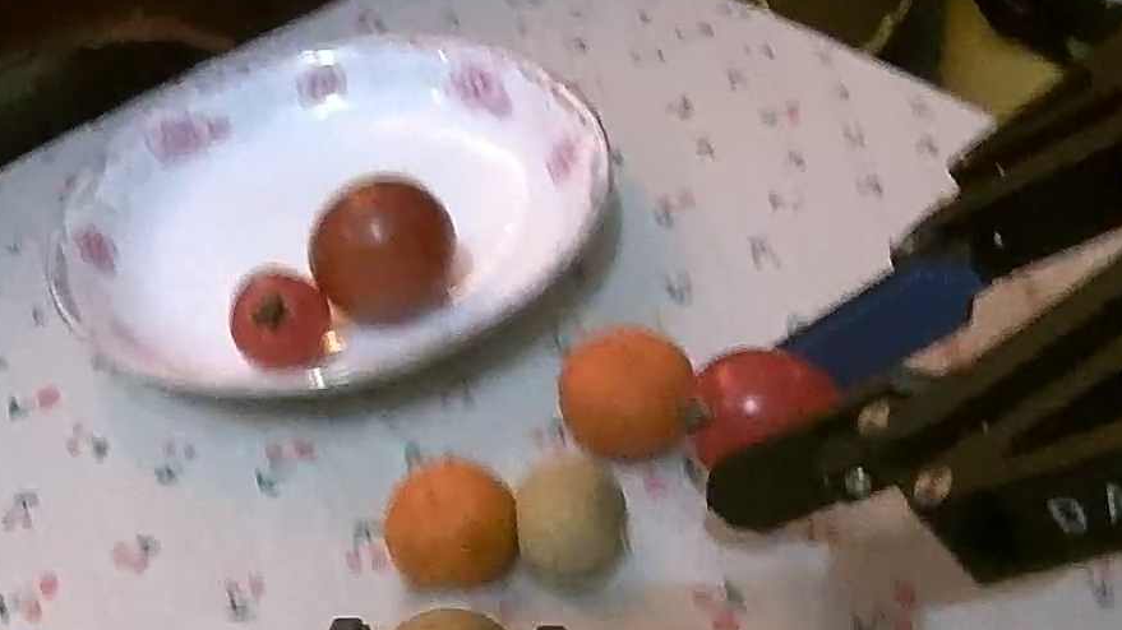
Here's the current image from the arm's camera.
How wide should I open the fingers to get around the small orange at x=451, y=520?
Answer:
about 1.2 in
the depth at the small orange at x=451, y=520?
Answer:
about 8.3 in
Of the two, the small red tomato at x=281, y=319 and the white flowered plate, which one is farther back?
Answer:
the white flowered plate
